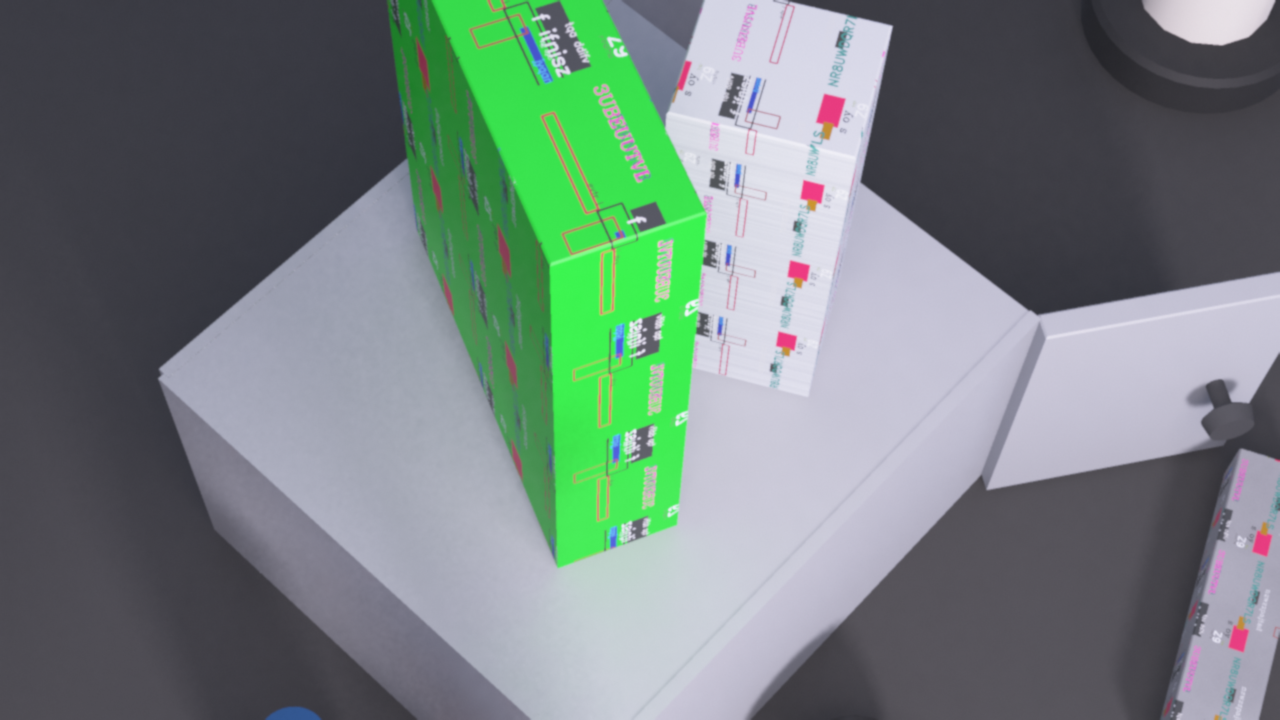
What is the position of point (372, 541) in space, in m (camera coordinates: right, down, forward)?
(-0.124, 0.084, 1.006)

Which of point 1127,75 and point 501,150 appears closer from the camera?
point 501,150

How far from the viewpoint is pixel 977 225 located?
1.31 metres

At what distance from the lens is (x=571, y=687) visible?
0.97 m

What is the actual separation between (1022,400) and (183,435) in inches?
16.84

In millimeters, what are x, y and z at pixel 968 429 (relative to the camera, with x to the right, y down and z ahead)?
(167, 35, 1109)

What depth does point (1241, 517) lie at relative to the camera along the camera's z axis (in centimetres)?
118.1

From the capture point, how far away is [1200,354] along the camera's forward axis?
1120 mm

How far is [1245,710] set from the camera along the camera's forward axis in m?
1.13

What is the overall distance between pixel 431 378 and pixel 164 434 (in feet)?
0.82

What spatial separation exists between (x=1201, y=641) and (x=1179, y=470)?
0.12 metres

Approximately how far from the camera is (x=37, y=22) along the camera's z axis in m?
1.36

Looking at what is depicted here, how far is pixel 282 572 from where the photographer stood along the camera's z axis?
45.15 inches

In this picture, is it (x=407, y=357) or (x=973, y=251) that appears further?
(x=973, y=251)

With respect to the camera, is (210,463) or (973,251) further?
(973,251)

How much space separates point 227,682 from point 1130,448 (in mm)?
511

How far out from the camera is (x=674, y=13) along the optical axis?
1238mm
